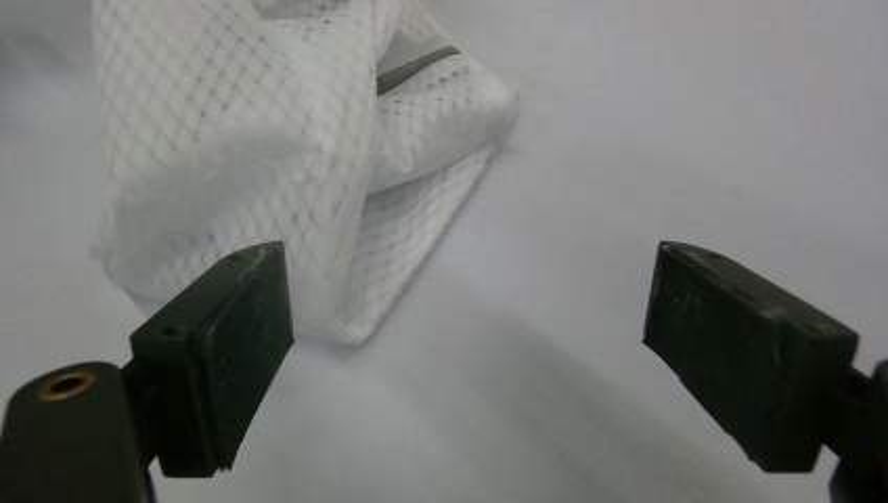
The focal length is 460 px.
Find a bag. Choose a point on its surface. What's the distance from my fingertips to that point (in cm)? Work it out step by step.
Where the fingertips would meet: at (479, 277), depth ≈ 11.2 cm
Bag: at (283, 158), depth ≈ 14.0 cm
Forward = object depth - fingertip depth = 14.0 - 11.2 = 2.8 cm
Right of the fingertips ≈ -5.8 cm
Down from the fingertips ≈ -3.5 cm
Distance = √(forward² + right² + down²) = √(2.8² + (-5.8)² + (-3.5)²) = 7.3 cm
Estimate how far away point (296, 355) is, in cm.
15.6
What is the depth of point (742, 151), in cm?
17.6
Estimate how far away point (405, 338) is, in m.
0.15
